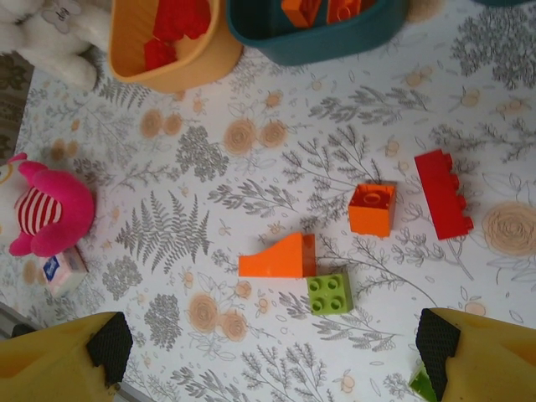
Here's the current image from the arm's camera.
Suppose you stand behind the camera facing the same way. Which shoulder, right or left, is the loose red brick at pixel (x=442, y=194) farther from?
left

Does the orange square brick at pixel (x=371, y=208) lie within pixel columns 0 to width / 2?
no

To stack the orange wedge on top of the loose red brick at pixel (x=442, y=194), which way across the picture must the orange wedge be moved, right or left?
right

Cropping steadily from the left border, which object starts losing pixels first: the orange square brick at pixel (x=371, y=208) or the orange wedge?
the orange wedge

